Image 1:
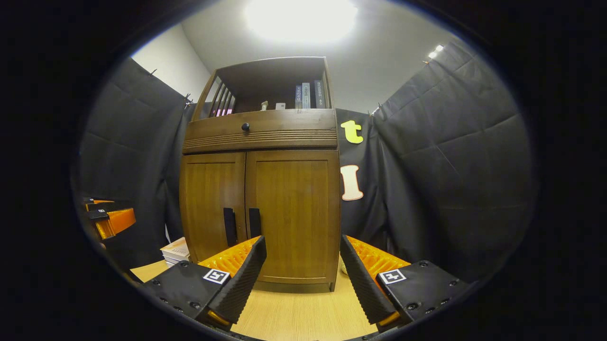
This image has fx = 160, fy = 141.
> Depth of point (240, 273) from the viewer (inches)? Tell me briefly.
The distance between the lens and point (240, 273) is 2.9 in.
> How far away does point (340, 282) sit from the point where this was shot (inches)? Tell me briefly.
The scene depth at point (340, 282) is 17.1 in.
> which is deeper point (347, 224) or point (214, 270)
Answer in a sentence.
Of point (347, 224) and point (214, 270), the one sitting further away is point (347, 224).
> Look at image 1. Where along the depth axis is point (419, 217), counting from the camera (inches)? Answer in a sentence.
From the look of it, point (419, 217) is 26.0 in from the camera.
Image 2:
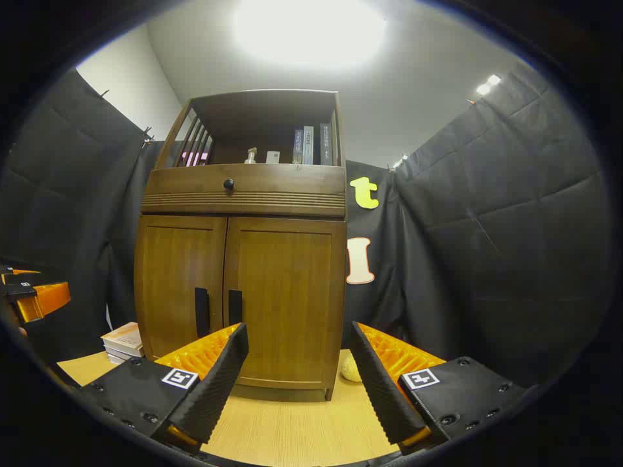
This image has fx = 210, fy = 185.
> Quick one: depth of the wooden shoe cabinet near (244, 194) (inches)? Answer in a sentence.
From the look of it, the wooden shoe cabinet near (244, 194) is 18.9 in from the camera.
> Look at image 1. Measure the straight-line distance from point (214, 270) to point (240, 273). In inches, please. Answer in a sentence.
The actual distance between point (214, 270) and point (240, 273) is close to 0.7 in.
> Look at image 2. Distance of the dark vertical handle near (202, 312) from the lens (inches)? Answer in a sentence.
The image puts the dark vertical handle near (202, 312) at a depth of 16.3 in.
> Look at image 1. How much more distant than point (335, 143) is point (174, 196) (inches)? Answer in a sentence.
Point (174, 196) sits deeper in the scene than point (335, 143), by 18.4 in.
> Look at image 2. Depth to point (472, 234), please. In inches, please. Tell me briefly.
Along the camera's viewing axis, point (472, 234) is 24.5 in out.
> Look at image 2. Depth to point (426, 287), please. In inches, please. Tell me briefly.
In camera coordinates, point (426, 287) has a depth of 34.3 in.
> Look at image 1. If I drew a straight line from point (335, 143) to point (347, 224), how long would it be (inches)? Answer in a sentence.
A straight line from point (335, 143) to point (347, 224) would be 42.7 in long.
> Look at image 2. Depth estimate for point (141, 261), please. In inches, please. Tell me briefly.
The depth of point (141, 261) is 17.2 in.
